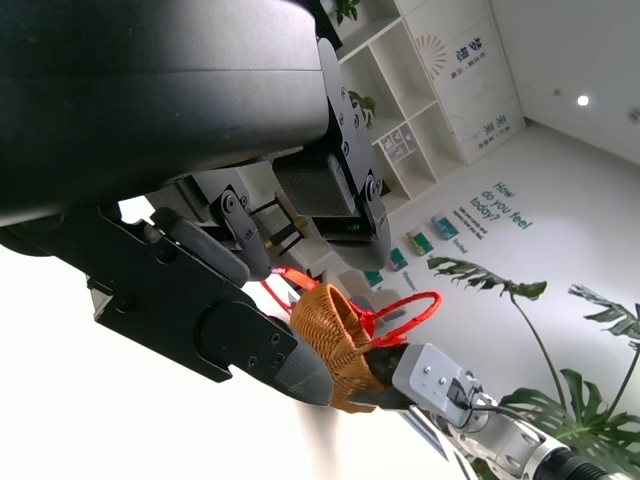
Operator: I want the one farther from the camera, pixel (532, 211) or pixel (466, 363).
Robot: Pixel (532, 211)
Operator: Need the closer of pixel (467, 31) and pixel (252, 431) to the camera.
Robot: Pixel (252, 431)
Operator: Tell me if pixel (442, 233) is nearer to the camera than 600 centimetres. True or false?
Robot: True
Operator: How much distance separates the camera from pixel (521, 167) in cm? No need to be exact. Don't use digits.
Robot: Three hundred sixty-six centimetres
